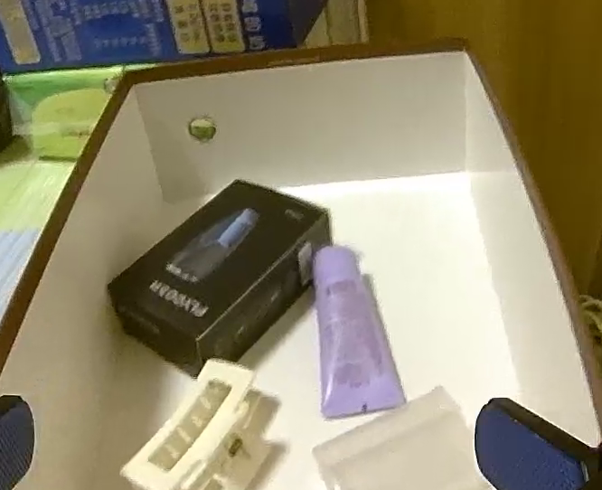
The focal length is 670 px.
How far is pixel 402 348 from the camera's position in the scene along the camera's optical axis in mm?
400

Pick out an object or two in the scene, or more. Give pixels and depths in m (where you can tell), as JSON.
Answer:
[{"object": "black shaver box", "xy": [221, 274], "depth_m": 0.400}, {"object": "clear plastic case", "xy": [393, 461]}, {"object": "purple tube", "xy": [352, 334], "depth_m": 0.390}, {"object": "white hair clip", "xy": [203, 434], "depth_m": 0.336}]

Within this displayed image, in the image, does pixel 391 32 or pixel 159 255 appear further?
pixel 391 32

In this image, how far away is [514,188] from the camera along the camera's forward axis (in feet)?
1.150

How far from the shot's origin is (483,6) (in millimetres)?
675

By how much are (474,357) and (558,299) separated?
0.396ft

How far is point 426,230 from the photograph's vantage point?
1.562 feet

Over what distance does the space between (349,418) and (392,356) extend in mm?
50

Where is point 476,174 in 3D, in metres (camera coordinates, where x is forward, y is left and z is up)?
(0.474, -0.126, 0.050)

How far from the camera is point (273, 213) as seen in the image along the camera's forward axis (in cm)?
43.7

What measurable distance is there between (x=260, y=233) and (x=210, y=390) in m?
0.109

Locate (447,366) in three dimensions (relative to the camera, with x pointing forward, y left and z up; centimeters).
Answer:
(38.5, -8.6, -7.0)

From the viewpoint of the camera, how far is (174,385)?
398 mm

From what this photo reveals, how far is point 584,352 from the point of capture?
24.1 cm

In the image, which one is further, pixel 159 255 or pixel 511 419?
pixel 159 255

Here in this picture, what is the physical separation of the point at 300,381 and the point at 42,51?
14.39 inches

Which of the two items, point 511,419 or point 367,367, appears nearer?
point 511,419

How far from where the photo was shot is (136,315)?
15.73 inches
